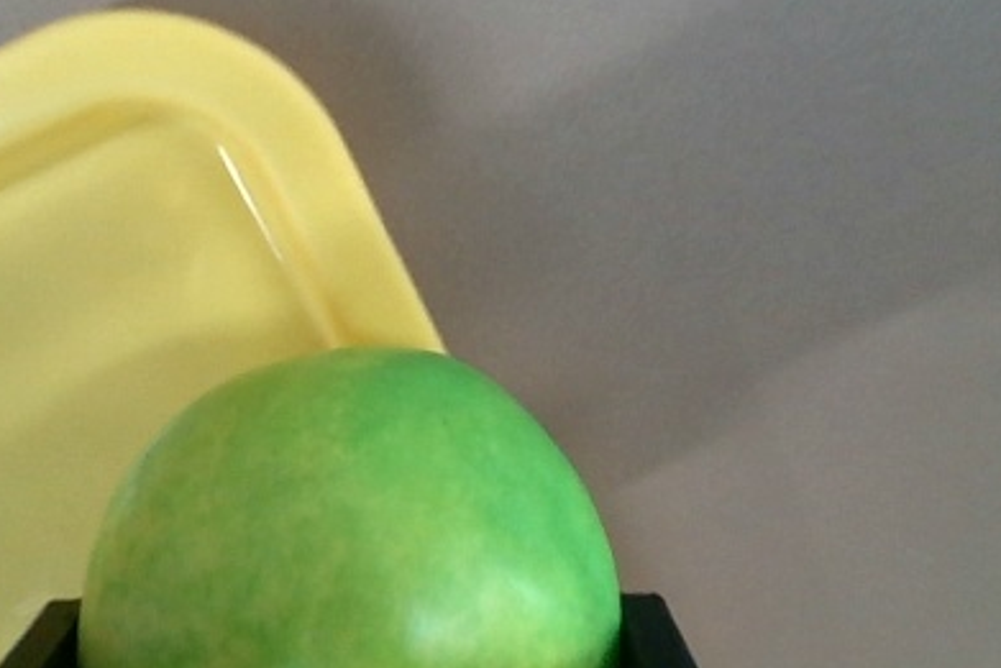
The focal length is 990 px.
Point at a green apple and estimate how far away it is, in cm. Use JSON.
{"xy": [349, 620], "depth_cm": 12.7}
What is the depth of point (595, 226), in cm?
21.1
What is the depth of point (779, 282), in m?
0.22
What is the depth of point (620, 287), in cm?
21.6
